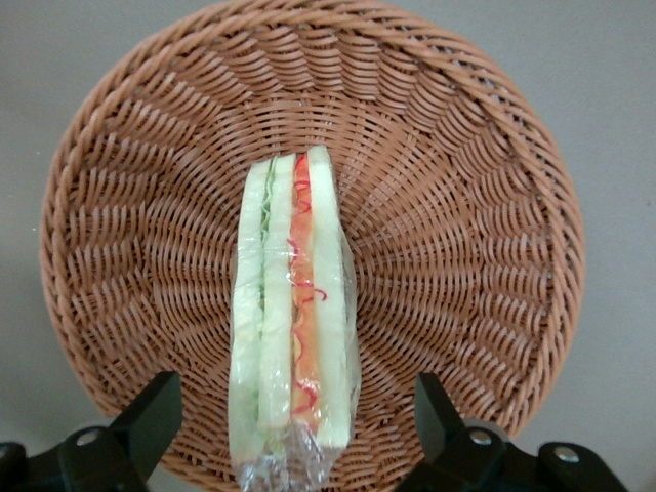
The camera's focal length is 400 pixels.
Input: In terms of distance from the camera, does point [46, 271] exceed the sandwich at [291, 328]? Return JSON.
Output: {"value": true}
Input: Is the basket at [461, 237] more distant from the camera than 55cm? Return JSON.
Output: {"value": false}
Input: Looking at this photo, is point [53, 318] farther from the camera than point [625, 424]? Return JSON.
Output: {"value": false}
Input: Looking at this photo, what's the depth of point [346, 101] in centimetres? Return JSON.
Output: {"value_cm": 23.2}
Input: Need depth of point [183, 272] from the camera. I need it in centimetres. Return JSON.
Output: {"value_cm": 26.2}
